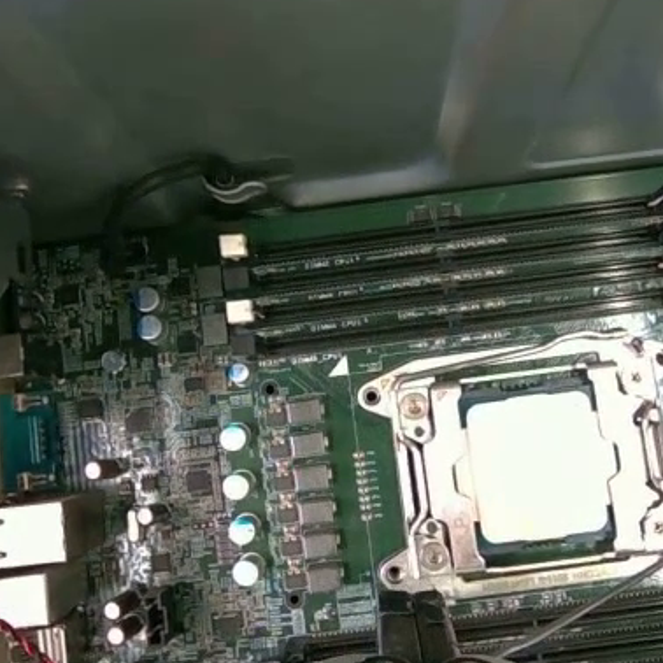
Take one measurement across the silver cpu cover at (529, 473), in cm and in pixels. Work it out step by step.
True size ≈ 7.4 cm
Edge pixels: (511, 348), (547, 586)
Size in pixels = √((547 − 511)² + (586 − 348)²) = 241 px
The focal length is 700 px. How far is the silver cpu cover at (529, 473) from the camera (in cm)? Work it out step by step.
Distance from the camera = focal length × true size ÷ size in pixels = 700 × 7.4 ÷ 241 = 21.5 cm
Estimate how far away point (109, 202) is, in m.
0.205
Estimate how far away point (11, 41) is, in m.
0.122
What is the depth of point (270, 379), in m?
0.223
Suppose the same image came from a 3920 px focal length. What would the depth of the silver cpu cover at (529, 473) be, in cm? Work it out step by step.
Distance from the camera = focal length × true size ÷ size in pixels = 3920 × 7.4 ÷ 241 = 120.4 cm
